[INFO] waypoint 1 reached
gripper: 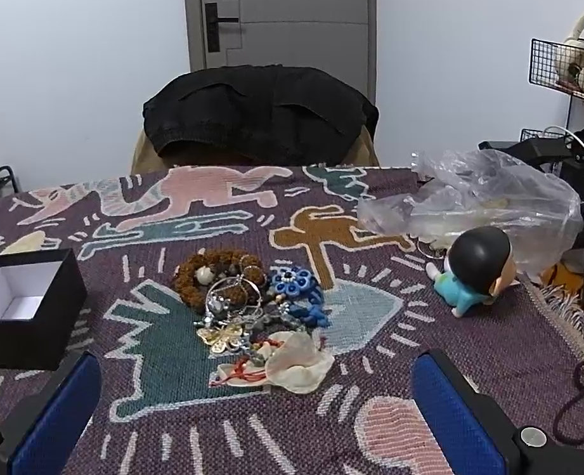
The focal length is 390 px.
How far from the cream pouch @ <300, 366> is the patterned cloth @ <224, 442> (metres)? 0.080
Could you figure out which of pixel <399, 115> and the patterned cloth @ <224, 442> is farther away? pixel <399, 115>
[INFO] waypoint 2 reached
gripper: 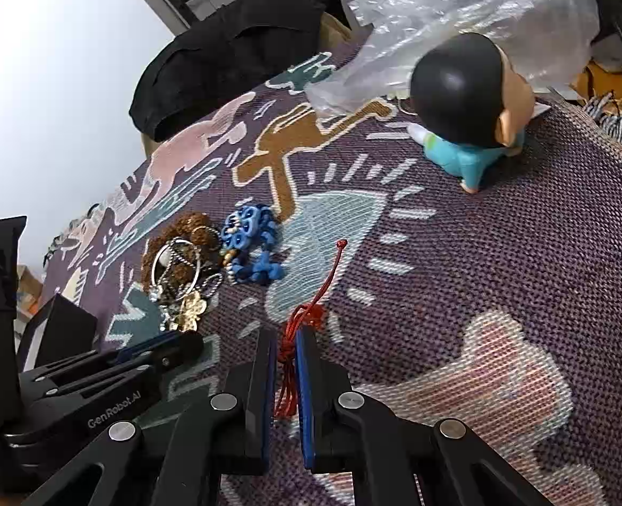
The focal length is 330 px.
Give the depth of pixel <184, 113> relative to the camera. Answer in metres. 0.593
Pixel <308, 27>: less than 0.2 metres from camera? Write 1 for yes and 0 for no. 0
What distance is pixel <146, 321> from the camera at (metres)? 0.261
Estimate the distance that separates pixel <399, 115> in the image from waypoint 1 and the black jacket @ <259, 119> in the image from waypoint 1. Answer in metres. 1.026
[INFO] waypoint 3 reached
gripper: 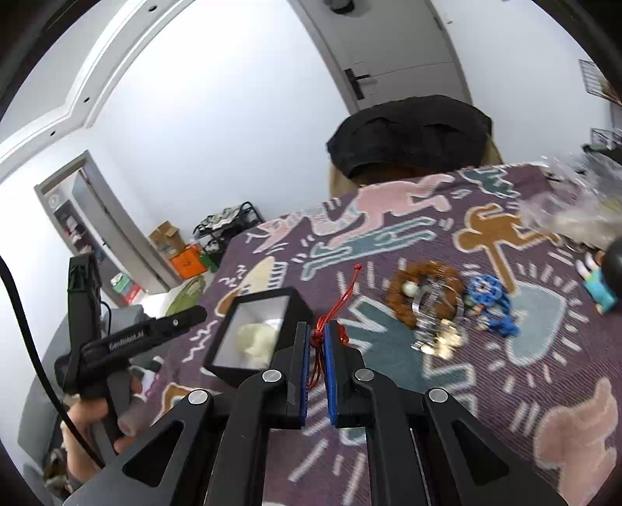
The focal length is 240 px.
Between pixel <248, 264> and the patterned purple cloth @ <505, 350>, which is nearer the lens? patterned purple cloth @ <505, 350>
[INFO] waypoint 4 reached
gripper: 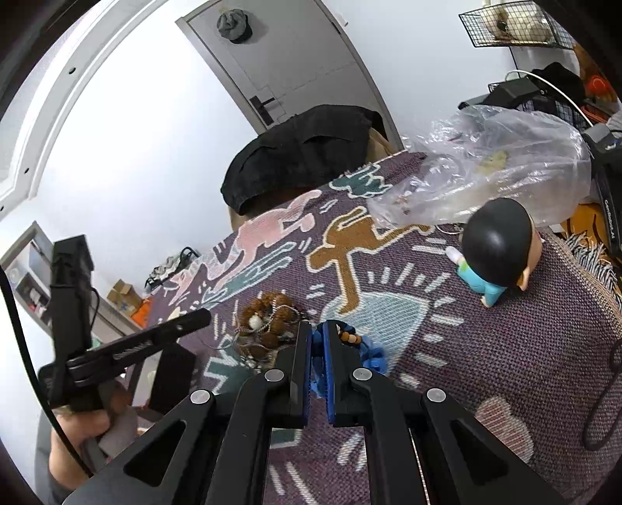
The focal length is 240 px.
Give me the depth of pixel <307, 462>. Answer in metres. 0.148
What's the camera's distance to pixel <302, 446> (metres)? 0.161
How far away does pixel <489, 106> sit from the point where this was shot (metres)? 0.167
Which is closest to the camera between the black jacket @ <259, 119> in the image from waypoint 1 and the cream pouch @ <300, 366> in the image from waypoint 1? cream pouch
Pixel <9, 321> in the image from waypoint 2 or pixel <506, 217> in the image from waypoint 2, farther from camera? pixel <506, 217> in the image from waypoint 2
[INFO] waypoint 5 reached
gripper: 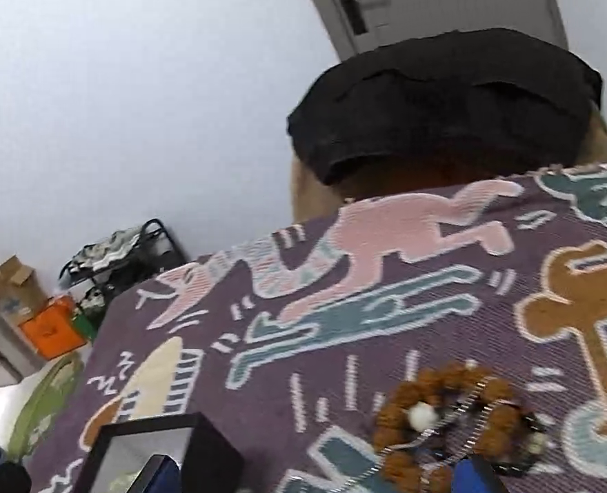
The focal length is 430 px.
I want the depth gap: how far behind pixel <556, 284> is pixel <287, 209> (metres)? 1.567
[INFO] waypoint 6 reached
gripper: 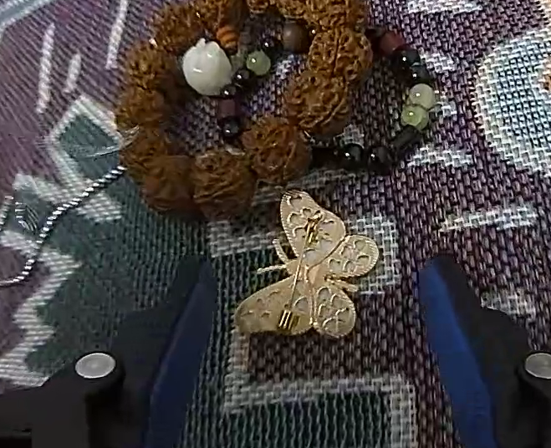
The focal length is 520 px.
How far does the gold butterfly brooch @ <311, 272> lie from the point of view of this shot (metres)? 0.133
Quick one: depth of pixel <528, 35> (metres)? 0.140
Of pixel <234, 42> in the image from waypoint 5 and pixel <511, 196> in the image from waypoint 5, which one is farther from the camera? pixel <234, 42> in the image from waypoint 5
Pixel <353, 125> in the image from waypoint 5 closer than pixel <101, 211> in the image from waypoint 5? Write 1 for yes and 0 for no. 1
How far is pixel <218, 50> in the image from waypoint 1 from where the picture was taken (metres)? 1.597
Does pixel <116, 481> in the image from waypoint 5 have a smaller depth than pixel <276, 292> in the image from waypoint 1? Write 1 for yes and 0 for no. 1
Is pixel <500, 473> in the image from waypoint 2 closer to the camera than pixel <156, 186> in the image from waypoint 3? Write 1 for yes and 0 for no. 1
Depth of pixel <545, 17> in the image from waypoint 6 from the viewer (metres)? 0.140
